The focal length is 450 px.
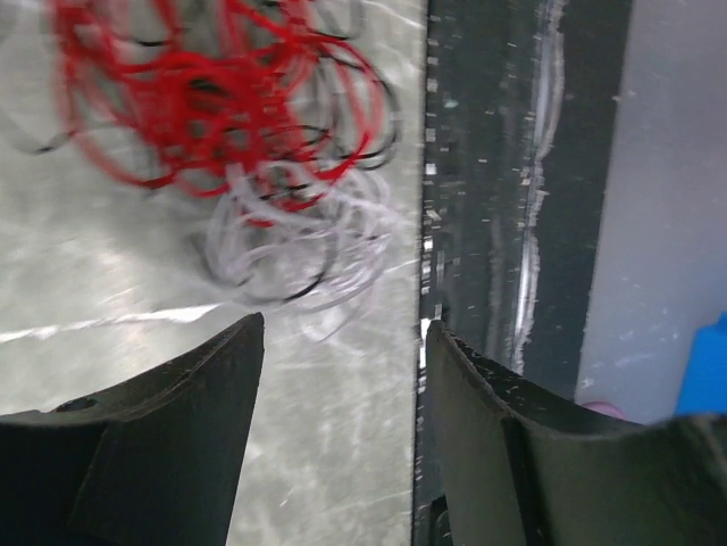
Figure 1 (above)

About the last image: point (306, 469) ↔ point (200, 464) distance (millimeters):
168
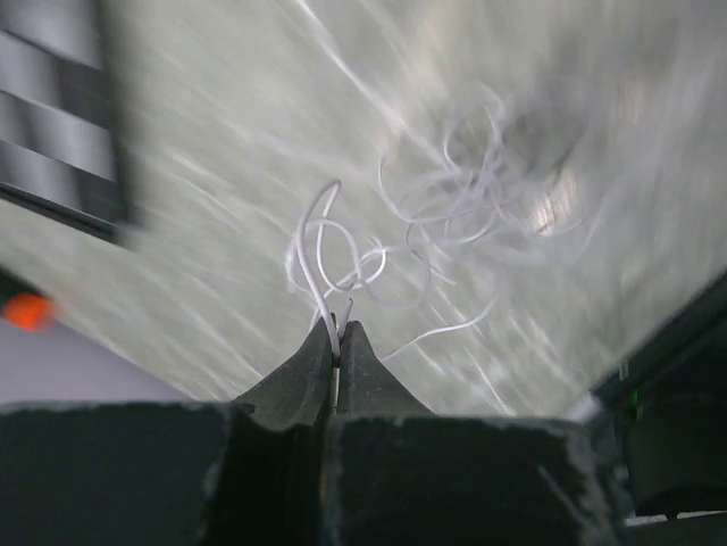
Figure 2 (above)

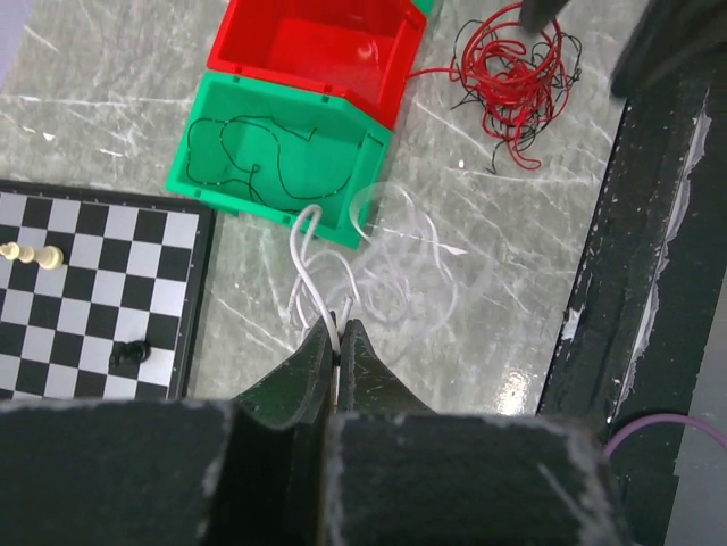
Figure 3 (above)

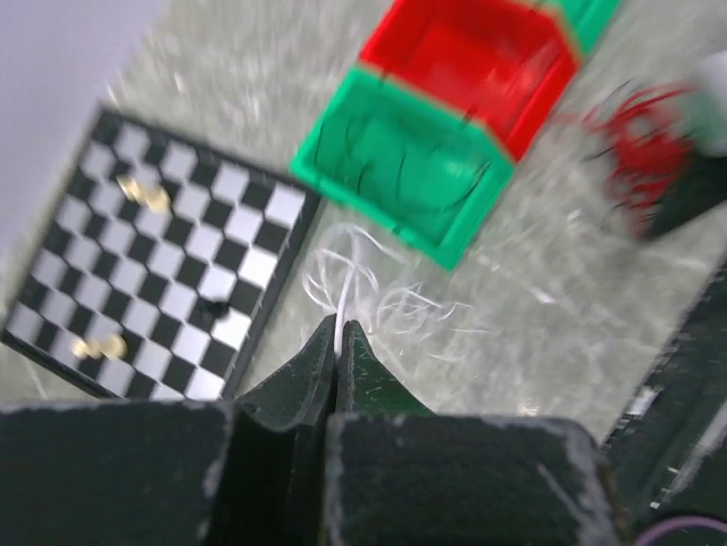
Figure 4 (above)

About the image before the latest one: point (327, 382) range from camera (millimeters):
93
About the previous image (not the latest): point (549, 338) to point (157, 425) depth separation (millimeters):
383
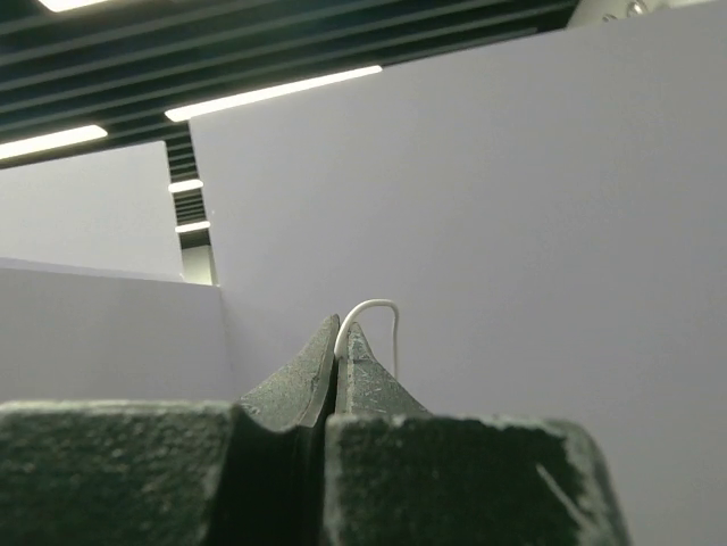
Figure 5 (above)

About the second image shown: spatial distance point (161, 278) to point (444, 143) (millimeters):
246
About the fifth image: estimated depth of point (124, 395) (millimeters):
578
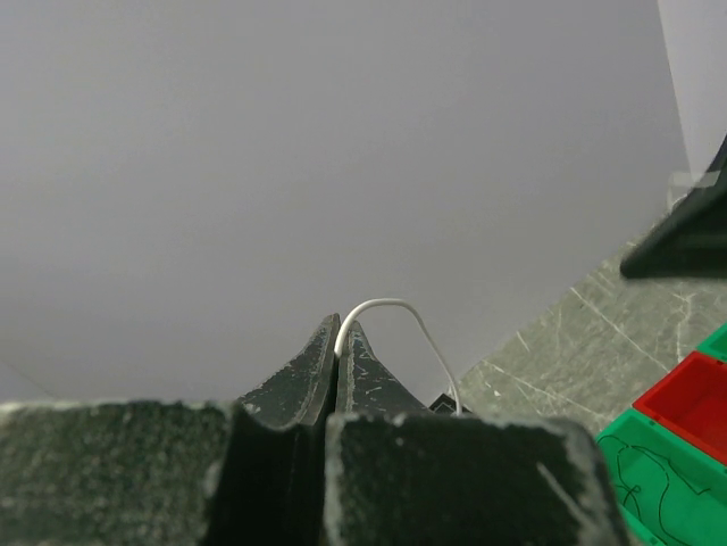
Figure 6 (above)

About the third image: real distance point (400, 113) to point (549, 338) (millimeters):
269
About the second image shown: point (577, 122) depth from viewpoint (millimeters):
198
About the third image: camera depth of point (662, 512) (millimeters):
383
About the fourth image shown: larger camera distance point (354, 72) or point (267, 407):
point (354, 72)
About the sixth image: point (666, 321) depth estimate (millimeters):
746
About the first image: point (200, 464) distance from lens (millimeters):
94
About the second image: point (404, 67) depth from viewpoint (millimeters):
211
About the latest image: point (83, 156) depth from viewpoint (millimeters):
572
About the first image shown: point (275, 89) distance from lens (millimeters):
179
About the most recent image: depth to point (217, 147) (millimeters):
623
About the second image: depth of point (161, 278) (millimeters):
350
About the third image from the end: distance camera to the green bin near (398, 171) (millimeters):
478
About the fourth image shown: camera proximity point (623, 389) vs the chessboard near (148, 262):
point (623, 389)
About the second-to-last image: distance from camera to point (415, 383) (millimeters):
754
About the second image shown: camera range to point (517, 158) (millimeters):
215
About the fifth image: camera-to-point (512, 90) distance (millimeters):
767
